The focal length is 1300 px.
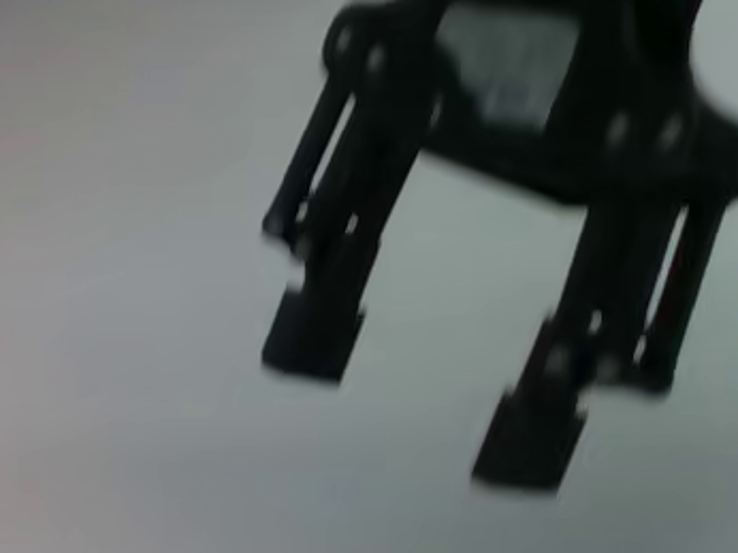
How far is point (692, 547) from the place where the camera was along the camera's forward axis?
0.480 metres

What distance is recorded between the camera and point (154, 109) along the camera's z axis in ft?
2.008

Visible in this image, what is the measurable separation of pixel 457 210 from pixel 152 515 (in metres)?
0.178

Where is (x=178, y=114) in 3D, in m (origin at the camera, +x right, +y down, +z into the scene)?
(-0.087, -0.074, 0.608)

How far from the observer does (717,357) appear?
1.664 feet

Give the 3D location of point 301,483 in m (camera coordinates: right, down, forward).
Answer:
(-0.027, 0.083, 0.520)

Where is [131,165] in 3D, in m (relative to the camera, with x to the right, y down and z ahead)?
(-0.107, -0.050, 0.601)

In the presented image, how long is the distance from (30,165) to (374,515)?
0.773ft

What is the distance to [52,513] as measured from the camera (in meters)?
0.536

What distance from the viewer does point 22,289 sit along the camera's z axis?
1.915 ft

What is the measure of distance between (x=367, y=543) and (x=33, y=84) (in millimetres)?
280

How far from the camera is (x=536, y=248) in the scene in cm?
54.2

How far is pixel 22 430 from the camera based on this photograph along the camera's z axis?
554mm

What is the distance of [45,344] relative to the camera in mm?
570

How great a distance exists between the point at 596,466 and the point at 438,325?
88mm

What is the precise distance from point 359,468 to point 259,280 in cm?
9.7

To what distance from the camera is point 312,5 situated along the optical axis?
0.620 m

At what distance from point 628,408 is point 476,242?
0.097 metres
